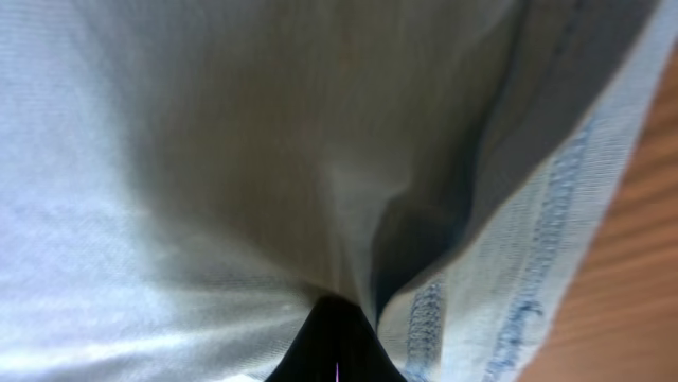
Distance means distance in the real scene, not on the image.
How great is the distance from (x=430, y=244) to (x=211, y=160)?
0.056 m

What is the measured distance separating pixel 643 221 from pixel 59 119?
4.84 inches

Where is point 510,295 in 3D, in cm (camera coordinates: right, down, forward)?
(5.0, 3.0, 9.8)

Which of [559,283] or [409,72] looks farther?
[559,283]

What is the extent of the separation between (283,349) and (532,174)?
0.283ft

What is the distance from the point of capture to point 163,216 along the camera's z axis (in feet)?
0.258

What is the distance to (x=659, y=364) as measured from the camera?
0.388 feet

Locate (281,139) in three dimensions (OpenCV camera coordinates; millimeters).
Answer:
(-11, -10, 69)

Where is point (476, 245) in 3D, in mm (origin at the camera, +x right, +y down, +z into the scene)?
(35, 14, 86)

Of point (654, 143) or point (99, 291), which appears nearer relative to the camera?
point (654, 143)

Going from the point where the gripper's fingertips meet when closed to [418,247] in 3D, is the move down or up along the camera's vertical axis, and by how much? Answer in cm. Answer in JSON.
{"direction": "up", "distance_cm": 2.0}

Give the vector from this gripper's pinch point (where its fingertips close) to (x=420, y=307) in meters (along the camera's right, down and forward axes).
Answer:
(0.024, -0.001, 0.004)

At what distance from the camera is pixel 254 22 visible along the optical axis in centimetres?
5.4

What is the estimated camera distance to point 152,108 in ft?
0.203

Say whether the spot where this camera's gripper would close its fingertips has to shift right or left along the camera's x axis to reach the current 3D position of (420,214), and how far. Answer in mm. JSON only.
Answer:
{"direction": "right", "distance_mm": 21}

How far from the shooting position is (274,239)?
3.37 inches

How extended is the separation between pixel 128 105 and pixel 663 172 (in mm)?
105

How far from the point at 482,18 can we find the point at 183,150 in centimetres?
5.9

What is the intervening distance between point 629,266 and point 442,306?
0.049 m

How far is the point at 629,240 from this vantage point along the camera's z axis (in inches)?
3.24

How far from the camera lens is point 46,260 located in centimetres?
8.2

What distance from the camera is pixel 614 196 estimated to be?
75 mm

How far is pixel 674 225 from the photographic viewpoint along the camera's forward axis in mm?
79

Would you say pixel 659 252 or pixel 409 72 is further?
pixel 659 252

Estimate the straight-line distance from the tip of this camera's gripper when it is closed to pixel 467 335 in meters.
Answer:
0.046
